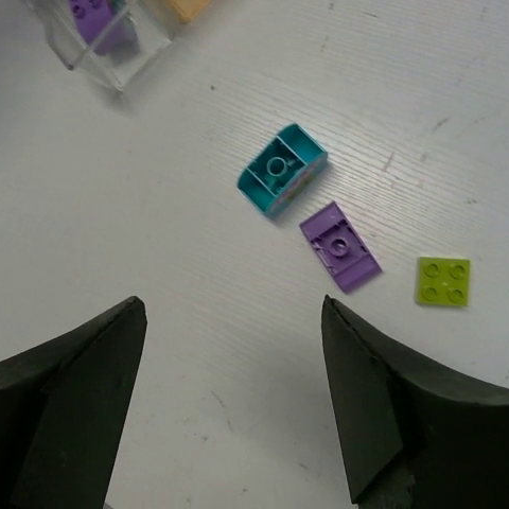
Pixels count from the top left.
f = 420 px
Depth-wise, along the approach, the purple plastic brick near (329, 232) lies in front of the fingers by 12.4 cm.
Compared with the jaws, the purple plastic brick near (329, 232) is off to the right.
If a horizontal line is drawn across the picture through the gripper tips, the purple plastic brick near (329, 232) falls above it.
